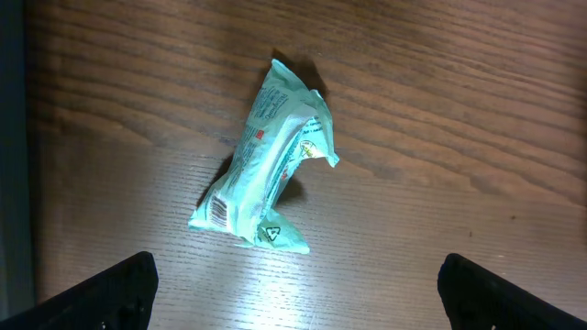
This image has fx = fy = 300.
Any idea how far the barcode at pixel <218, 211> is from the green packet at pixel <271, 160>? (Unit: inches)

1.9

Estimate the camera's range to the barcode at pixel <218, 211>. (Unit: inches)

7.2

Could you tell me how far apart the spot at pixel <204, 139> and the spot at pixel <368, 146> really are? (Unit: inches)

4.6

Compare the depth of the green packet at pixel <271, 160> and the spot at pixel <474, 311>; which is closer to the camera?

spot at pixel <474, 311>

How far does the spot at pixel <204, 139> lie from the point of view of this shot? (Unit: inches)

8.2

Report the depth value at the spot at pixel <286, 101>. (Unit: inches)

6.9

